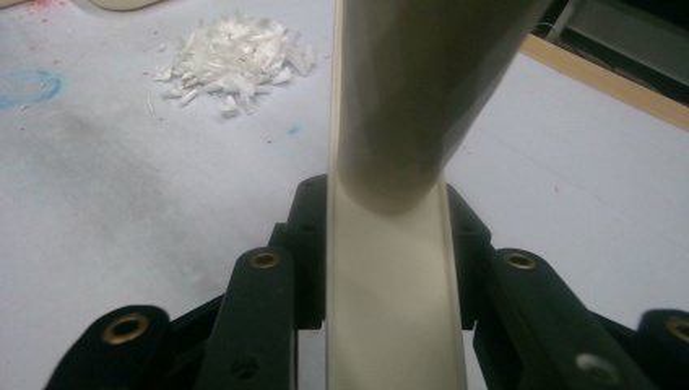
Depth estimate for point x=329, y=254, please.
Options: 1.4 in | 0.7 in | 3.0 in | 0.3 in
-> 3.0 in
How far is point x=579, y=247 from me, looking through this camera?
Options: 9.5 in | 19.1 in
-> 9.5 in
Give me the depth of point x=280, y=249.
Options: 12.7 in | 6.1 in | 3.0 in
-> 3.0 in
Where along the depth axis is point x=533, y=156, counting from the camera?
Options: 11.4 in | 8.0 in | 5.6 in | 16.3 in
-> 11.4 in
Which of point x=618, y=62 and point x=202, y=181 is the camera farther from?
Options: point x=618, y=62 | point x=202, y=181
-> point x=618, y=62
